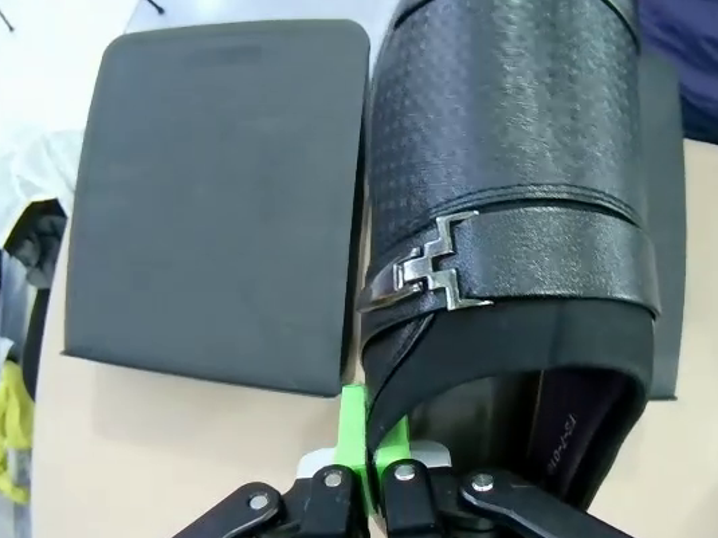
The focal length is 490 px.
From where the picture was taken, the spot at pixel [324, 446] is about 34.7 centimeters away.
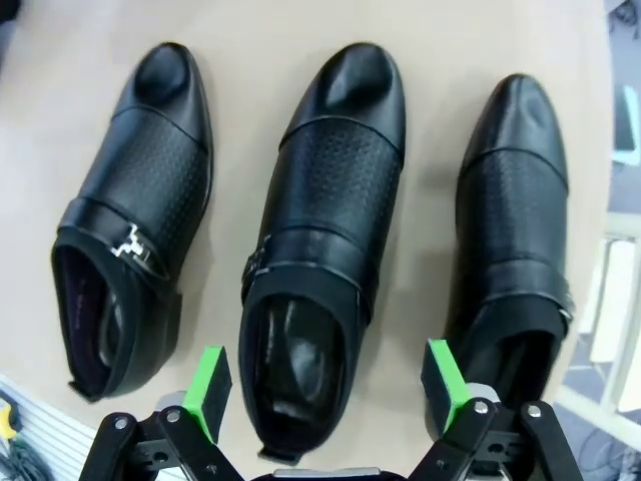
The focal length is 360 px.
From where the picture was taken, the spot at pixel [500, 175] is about 20.6 centimeters away.
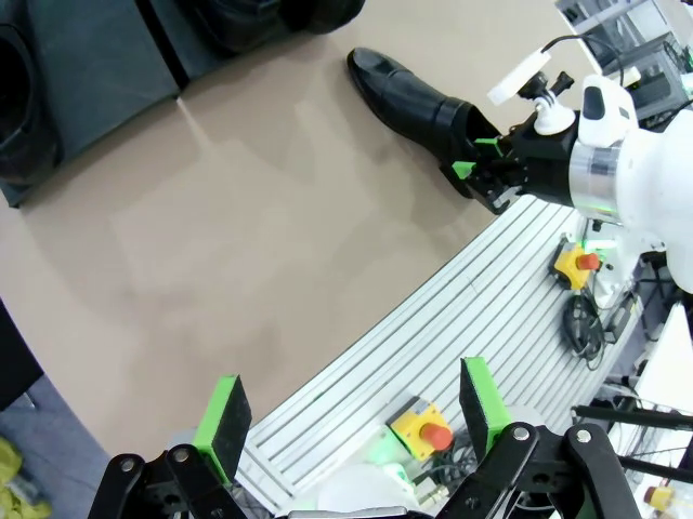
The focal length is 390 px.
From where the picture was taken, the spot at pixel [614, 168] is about 25.6 centimeters away.
